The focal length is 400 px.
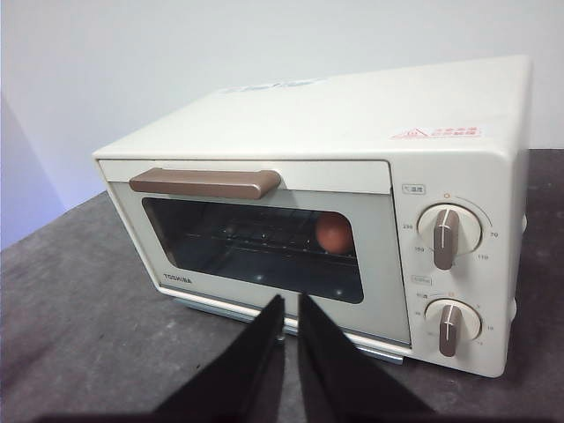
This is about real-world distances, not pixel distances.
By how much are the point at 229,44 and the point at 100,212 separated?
0.41 m

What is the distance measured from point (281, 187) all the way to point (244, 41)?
523mm

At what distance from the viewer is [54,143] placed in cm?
106.5

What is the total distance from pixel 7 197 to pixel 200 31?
0.74 m

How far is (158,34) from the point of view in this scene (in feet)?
2.54

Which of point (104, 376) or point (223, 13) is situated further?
point (223, 13)

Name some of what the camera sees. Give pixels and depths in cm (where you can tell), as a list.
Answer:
- egg [332,232]: 32.3 cm
- oven [291,123]

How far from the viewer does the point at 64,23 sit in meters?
0.84

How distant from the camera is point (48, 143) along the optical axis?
1.07 metres

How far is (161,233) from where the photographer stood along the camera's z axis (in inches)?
16.39

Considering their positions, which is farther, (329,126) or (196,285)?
(196,285)

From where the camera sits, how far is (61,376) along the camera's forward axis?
417mm

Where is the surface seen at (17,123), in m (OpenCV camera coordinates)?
(-0.735, -0.234, 1.077)

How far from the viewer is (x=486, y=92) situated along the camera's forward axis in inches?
11.12

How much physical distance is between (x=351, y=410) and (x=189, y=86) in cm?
82.6

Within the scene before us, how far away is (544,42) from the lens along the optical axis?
54.0 centimetres

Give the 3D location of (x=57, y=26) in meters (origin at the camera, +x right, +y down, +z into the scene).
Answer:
(-0.497, -0.395, 0.855)

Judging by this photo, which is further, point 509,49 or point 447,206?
point 509,49
